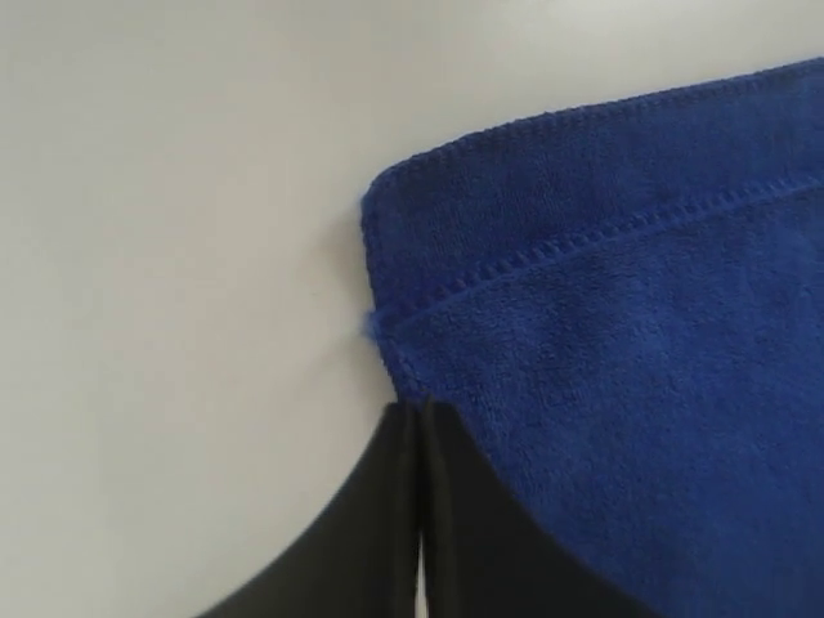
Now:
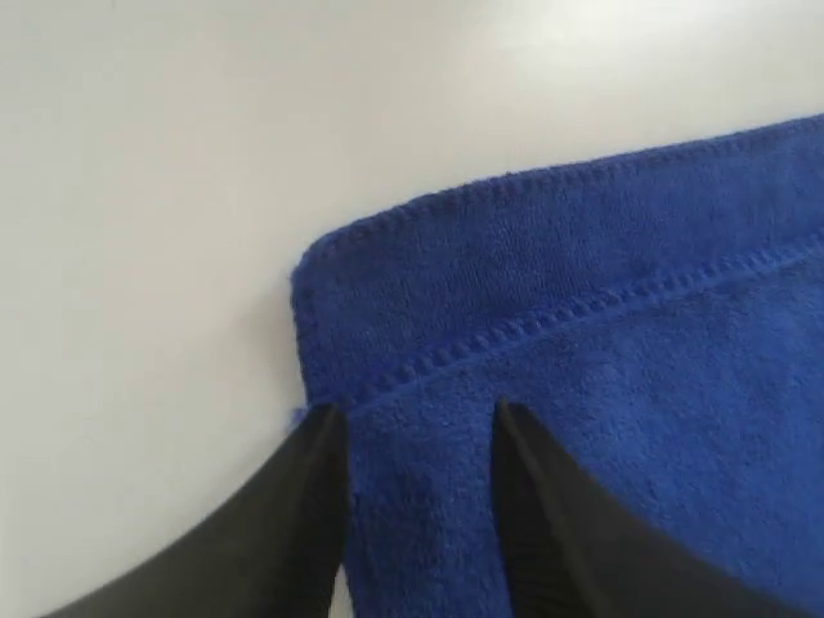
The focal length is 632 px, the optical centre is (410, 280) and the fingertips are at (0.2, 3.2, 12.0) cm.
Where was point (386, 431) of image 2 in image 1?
[442, 332]
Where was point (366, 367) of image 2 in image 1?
[423, 281]
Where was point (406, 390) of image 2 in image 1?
[458, 299]
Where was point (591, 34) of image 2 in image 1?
out of view
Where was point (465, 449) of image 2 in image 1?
[509, 347]
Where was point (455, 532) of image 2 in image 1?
[501, 412]
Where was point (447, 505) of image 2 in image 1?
[494, 390]
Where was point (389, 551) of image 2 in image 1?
[448, 426]
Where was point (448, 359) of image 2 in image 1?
[494, 274]
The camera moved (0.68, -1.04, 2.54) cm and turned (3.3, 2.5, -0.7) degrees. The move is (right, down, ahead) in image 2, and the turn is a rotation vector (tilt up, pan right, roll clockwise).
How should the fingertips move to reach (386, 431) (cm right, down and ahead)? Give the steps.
In image 1: (442, 332)
Lens distortion: small
Without the rotation = (442, 332) rotated by (-3.3, -2.5, 0.7) degrees = (414, 369)
Parallax in y = 369 - 431 = -62 px
Pixels from centre = 369 - 280 = 89 px
Depth = (focal length * move down - pixels from centre * move ahead) / parallax = (632 * (-1.04) - 89 * 2.54) / (-62) = (-657.28 - 226.06) / (-62) = -883.34 / (-62) = 14.2 cm
Right of the camera = (x - centre x) * depth / focal length = (386 - 410) * 14.2 / 632 = -0.5 cm
Down from the camera = (y - centre y) * depth / focal length = (431 - 280) * 14.2 / 632 = 3.4 cm
Offset = (right, down, depth) - fingertips = (-0.5, 3.4, 14.2) - (0.2, 3.2, 12.0) = (-0.7, 0.2, 2.2) cm
Would closing now pinch that exact spot? no
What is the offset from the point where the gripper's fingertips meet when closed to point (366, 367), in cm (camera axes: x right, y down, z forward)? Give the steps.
In image 1: (423, 281)
Lens distortion: small
Without the rotation = (423, 281) rotated by (-3.3, -2.5, 0.7) degrees = (395, 317)
Parallax in y = 317 - 367 = -50 px
Pixels from centre = 317 - 280 = 37 px
Depth = (focal length * move down - pixels from centre * move ahead) / parallax = (632 * (-1.04) - 37 * 2.54) / (-50) = (-657.28 - 93.98) / (-50) = -751.26 / (-50) = 15.0 cm
Right of the camera = (x - centre x) * depth / focal length = (366 - 410) * 15.0 / 632 = -1.0 cm
Down from the camera = (y - centre y) * depth / focal length = (367 - 280) * 15.0 / 632 = 2.1 cm
Offset = (right, down, depth) - fingertips = (-1.0, 2.1, 15.0) - (0.2, 3.2, 12.0) = (-1.2, -1.1, 3.0) cm
Would closing now pinch that exact spot? no
